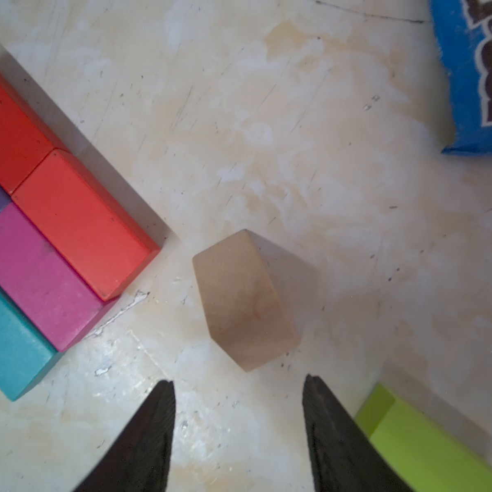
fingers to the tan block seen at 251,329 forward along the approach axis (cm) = 2.0
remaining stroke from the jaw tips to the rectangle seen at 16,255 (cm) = 4.2
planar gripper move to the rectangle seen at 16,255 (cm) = 9.8 to the left, 2.7 up
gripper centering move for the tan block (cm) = 0.5 to the right, 0.9 up
